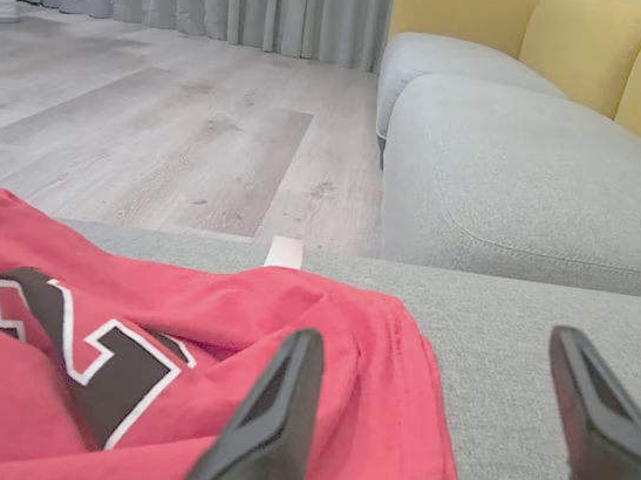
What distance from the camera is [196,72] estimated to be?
2.72 meters

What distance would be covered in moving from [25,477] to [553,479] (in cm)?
17.9

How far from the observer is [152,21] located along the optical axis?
3.62 meters

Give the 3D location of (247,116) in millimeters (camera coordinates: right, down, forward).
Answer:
(-241, -430, 2162)

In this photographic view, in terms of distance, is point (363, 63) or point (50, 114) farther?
point (363, 63)

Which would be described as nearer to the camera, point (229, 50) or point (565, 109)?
point (565, 109)

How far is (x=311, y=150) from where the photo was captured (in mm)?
1904

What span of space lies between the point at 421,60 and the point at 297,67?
59.78 inches

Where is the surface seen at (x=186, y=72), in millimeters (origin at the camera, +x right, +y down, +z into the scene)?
(-549, -711, 2680)

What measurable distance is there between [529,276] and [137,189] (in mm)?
1070

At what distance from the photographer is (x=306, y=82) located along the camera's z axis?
2.91 meters

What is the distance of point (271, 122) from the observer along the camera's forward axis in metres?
2.13

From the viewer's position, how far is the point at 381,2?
11.245 feet

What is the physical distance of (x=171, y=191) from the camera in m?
1.44

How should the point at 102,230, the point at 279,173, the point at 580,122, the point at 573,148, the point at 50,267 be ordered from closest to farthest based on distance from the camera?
the point at 50,267 → the point at 102,230 → the point at 573,148 → the point at 580,122 → the point at 279,173

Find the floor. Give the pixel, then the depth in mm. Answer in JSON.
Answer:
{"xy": [33, 110], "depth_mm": 1854}

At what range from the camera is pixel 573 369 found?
8.5 cm

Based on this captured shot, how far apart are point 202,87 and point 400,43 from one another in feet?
2.62
